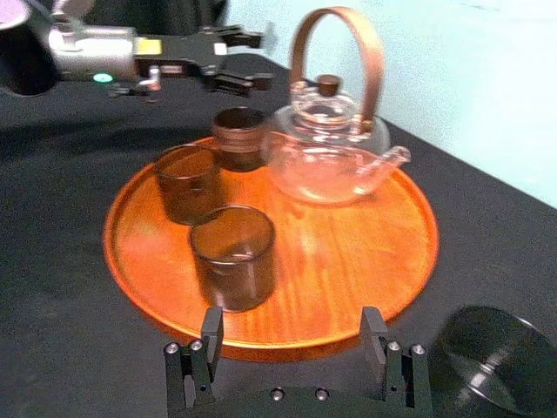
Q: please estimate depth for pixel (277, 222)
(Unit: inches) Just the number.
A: 14.0
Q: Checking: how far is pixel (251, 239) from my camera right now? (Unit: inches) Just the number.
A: 11.9
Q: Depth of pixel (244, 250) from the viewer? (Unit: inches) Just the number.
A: 12.5
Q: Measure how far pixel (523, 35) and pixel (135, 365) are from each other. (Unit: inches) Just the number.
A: 19.3
